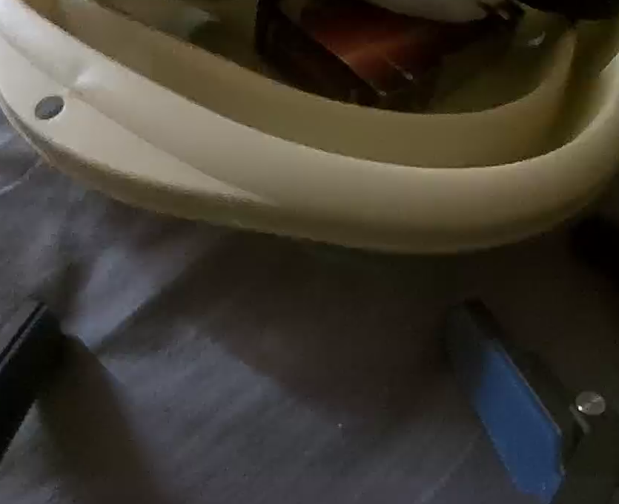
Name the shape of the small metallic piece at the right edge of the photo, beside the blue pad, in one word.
Round
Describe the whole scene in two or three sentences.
A cream plastic basin with a smooth, curved rim fills the upper part of the view, and some items, including a shiny reddish-brown one, are partly visible inside it. It rests on a wrinkled dark grey cloth in dim light. Gripper fingers reach in from the lower left and lower right, and the right one has a blue pad.
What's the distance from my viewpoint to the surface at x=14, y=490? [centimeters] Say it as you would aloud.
Nine centimetres.
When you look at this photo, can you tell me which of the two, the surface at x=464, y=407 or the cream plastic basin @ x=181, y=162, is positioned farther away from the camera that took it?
The surface at x=464, y=407.
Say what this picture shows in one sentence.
The picture shows a gripper's fingers near a cream plastic basin holding a few items on a dark grey cloth.
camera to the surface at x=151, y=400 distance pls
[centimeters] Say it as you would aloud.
Eleven centimetres.
